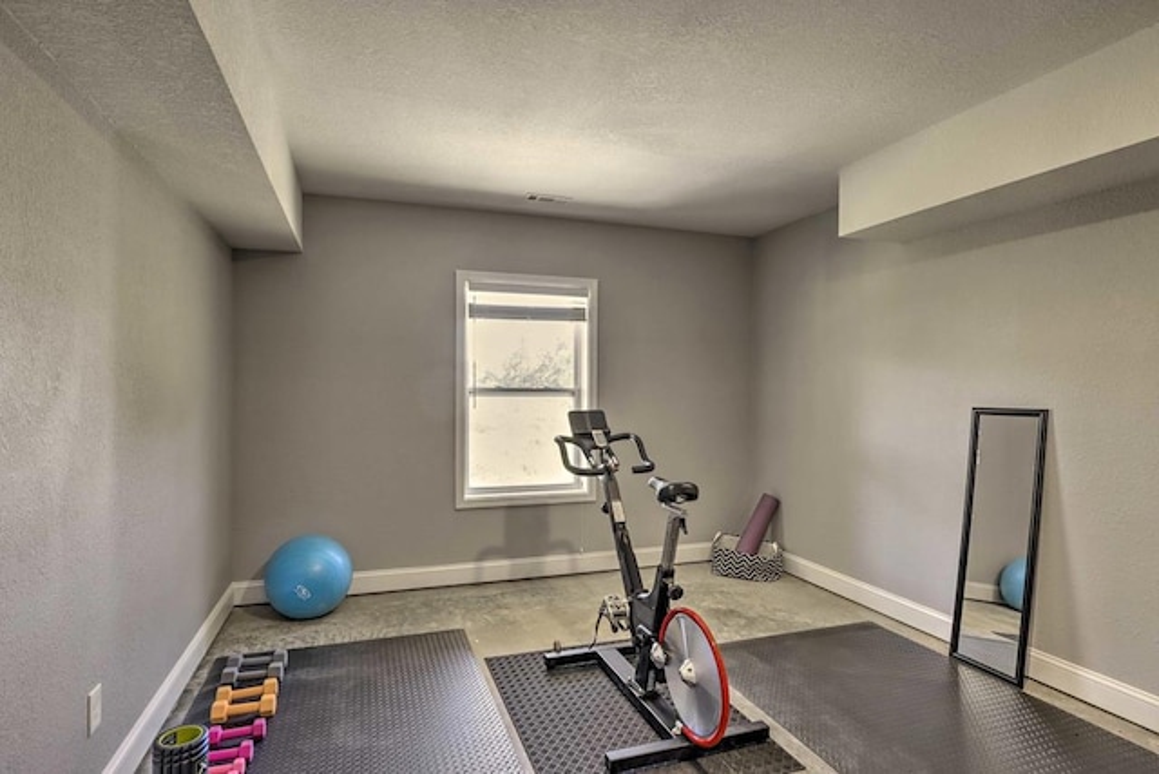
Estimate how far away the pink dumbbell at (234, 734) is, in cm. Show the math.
Edge pixels: (209, 737), (267, 728)
Actual span ≈ 22.1 cm
Span in the image = sqrt((267 - 209)^2 + (737 - 728)^2) = 59 px
Focal length ≈ 650 px
Distance = focal length * actual span / span in the image = 650 * 22.1 / 59 = 243.5 cm
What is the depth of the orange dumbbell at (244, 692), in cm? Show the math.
Edge pixels: (215, 696), (279, 685)
Actual span ≈ 26.9 cm
Span in the image = sqrt((279 - 215)^2 + (696 - 685)^2) = 65 px
Distance = focal length * actual span / span in the image = 650 * 26.9 / 65 = 269.0 cm
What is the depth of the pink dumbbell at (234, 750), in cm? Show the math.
Edge pixels: (209, 752), (253, 750)
Actual span ≈ 15.6 cm
Span in the image = sqrt((253 - 209)^2 + (752 - 750)^2) = 44 px
Distance = focal length * actual span / span in the image = 650 * 15.6 / 44 = 230.5 cm
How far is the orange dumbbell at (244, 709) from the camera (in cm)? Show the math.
Edge pixels: (209, 713), (278, 704)
Actual span ≈ 27.5 cm
Span in the image = sqrt((278 - 209)^2 + (713 - 704)^2) = 70 px
Distance = focal length * actual span / span in the image = 650 * 27.5 / 70 = 255.4 cm
